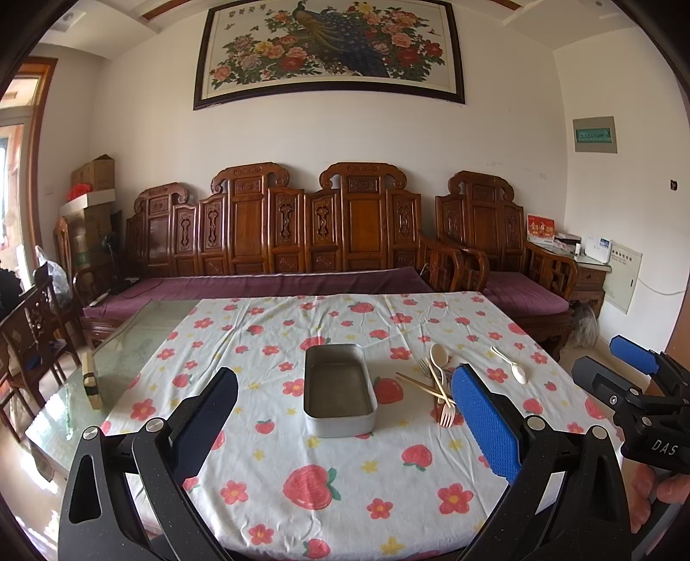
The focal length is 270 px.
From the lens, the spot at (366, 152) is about 144.7cm away.
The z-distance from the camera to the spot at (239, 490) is 28.9cm.
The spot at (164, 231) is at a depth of 148.3cm.
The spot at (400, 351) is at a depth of 63.1cm.
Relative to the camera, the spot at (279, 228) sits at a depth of 150.9cm.
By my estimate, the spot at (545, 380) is 47.3cm from the camera.
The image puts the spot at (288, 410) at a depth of 45.4cm.
